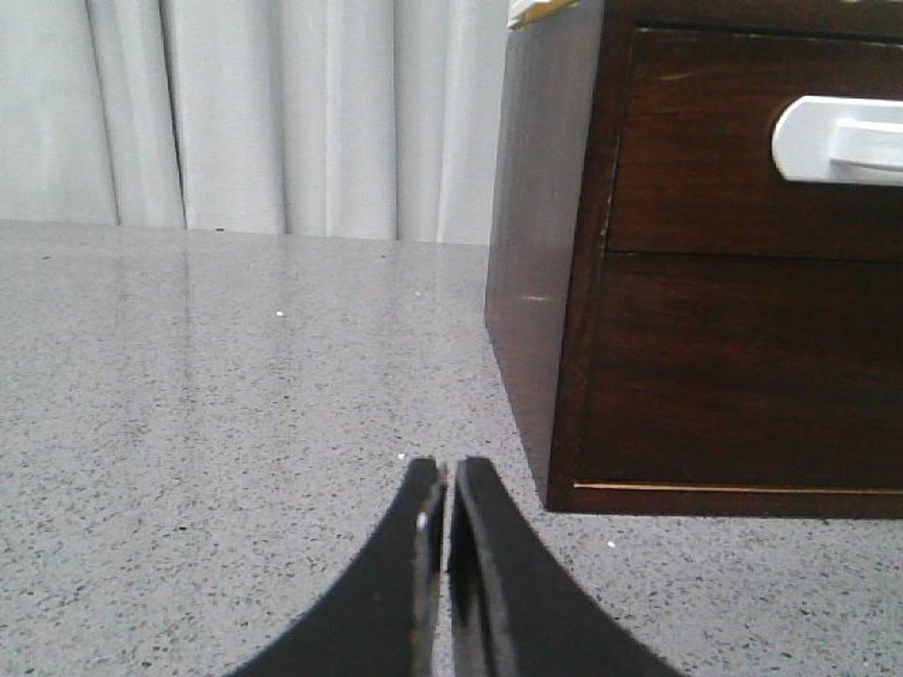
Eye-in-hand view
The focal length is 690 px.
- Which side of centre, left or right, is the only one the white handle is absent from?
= left
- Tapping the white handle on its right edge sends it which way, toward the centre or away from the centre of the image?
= toward the centre
